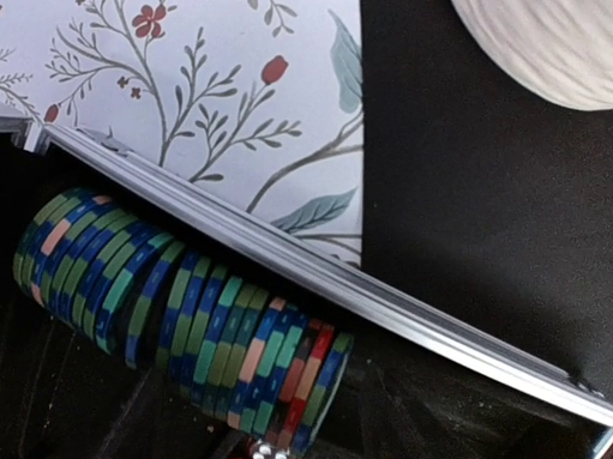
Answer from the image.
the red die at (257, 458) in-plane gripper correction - 2 millimeters to the left, 43 millimeters down.
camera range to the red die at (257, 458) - 112 millimeters.
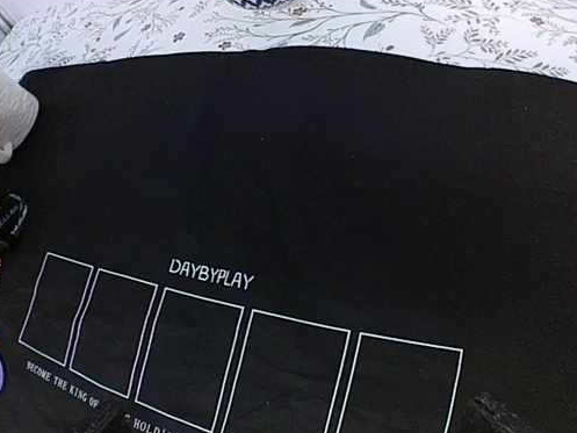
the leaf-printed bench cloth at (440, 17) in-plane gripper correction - 152 millimeters to the right, 129 millimeters up.
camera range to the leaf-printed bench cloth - 345 millimeters.
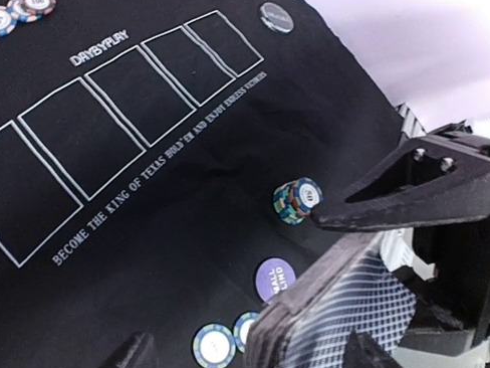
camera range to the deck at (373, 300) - 123 millimeters.
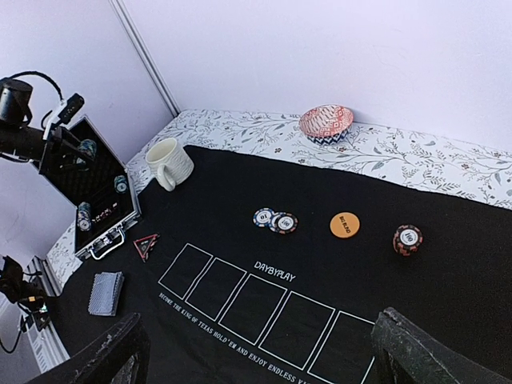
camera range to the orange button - 423 millimeters.
